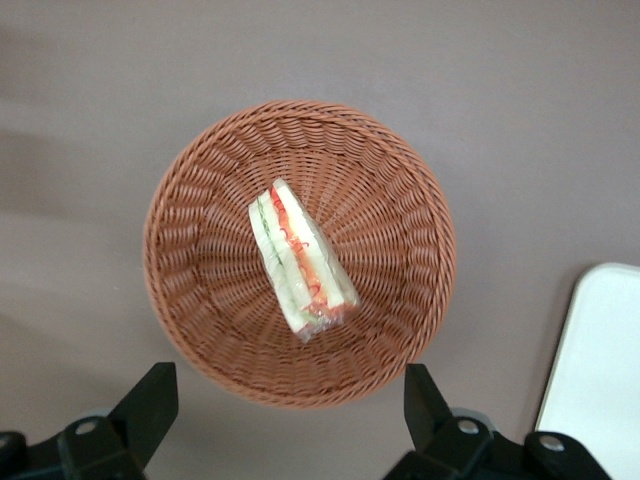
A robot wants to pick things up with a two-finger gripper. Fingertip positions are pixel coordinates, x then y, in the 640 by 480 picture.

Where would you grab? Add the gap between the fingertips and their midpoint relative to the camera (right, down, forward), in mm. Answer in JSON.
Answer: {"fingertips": [[267, 304], [342, 248]], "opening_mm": 78, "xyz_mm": [-15, 26, 319]}

